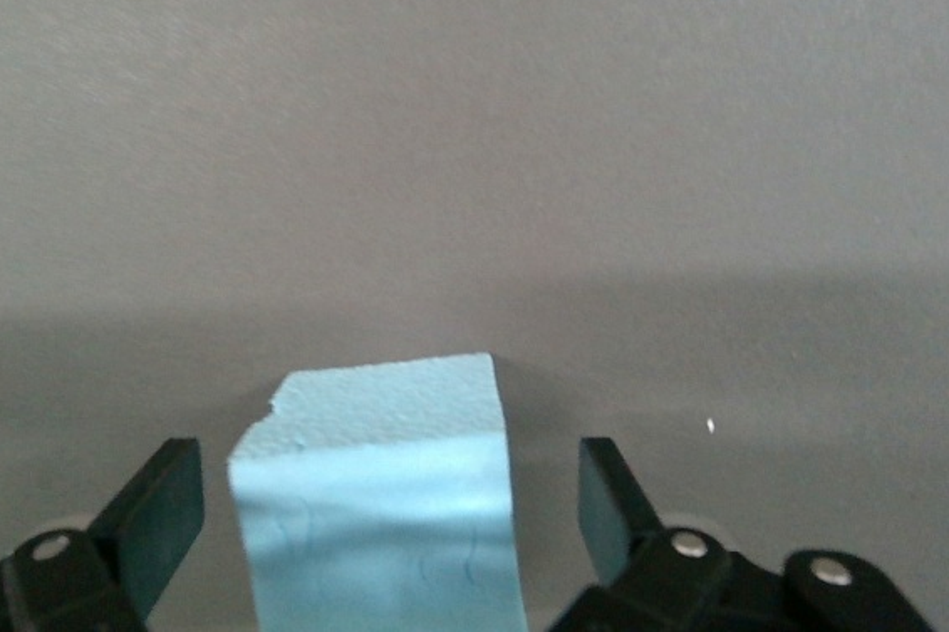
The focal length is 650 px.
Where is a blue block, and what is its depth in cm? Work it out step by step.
Position in the image: (378, 500)
Opposite edges: (238, 519), (511, 491)
Apparent size = sqrt((511 - 238)^2 + (519 - 491)^2) = 274 px
True size: about 5.6 cm
Distance from the camera = focal length * true size / apparent size = 650 * 5.6 / 274 = 13.3 cm
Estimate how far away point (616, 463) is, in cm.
13.4
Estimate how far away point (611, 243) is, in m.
0.186
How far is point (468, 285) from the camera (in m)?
0.188
